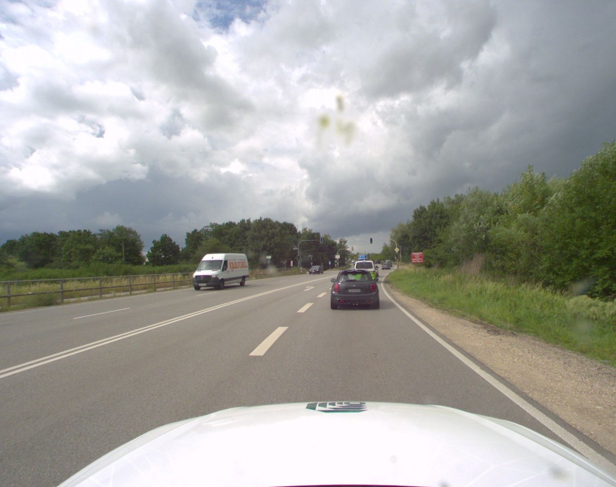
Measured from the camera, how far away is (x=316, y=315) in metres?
11.3

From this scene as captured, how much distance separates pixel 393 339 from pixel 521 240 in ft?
46.7

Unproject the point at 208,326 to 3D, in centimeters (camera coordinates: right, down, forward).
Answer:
(-260, 218, 973)

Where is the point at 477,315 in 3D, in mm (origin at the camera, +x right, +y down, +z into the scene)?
(5273, 2218, 10852)

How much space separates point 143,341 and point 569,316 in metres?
9.92

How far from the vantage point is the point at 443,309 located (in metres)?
12.1

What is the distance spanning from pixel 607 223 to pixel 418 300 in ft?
25.2

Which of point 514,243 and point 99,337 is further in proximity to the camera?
point 514,243

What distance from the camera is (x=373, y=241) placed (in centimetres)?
6108

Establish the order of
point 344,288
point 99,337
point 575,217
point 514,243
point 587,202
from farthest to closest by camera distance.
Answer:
point 514,243 > point 587,202 > point 575,217 > point 344,288 > point 99,337

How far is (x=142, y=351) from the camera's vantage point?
6765 millimetres

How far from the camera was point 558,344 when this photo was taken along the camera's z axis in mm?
7069

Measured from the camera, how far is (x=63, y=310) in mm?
14796

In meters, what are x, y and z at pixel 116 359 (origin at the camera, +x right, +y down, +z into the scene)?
(-3.22, 1.95, 6.27)

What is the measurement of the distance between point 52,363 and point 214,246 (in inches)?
2093

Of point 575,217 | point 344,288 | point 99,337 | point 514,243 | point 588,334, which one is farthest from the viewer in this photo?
point 514,243

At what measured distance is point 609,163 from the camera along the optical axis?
13.4 metres

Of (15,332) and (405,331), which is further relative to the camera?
(15,332)

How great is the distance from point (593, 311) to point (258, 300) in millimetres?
12923

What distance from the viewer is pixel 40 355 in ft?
22.4

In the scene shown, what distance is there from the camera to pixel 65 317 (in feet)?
41.3

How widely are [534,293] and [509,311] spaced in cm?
411

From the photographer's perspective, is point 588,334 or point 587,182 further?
point 587,182
